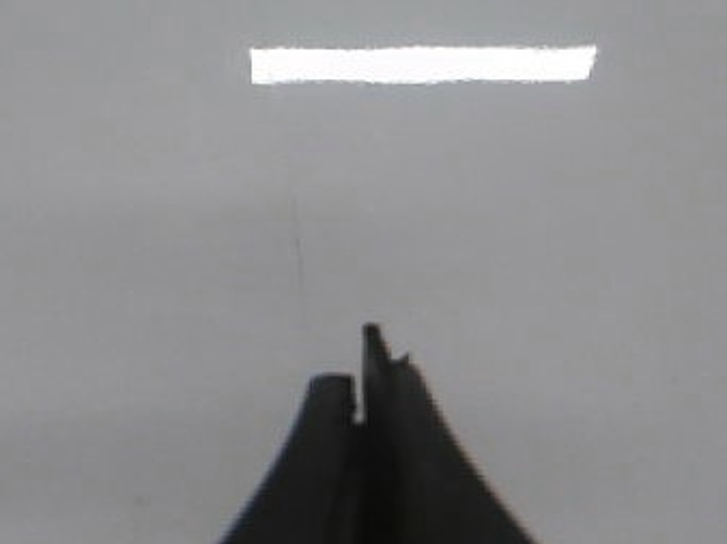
> Let me know the depth of pixel (562, 287). Reply in plain English.
Estimated at 32.0 cm.
> How much further from the lens than pixel (360, 444) is pixel (697, 201)? Reply in plain English.
22.0 cm.
> depth of pixel (590, 136)
Reply in plain English.
That's 31.4 cm.
> I'd like the distance from the camera to pixel (611, 99). Reply in plain English.
Roughly 31.3 cm from the viewpoint.
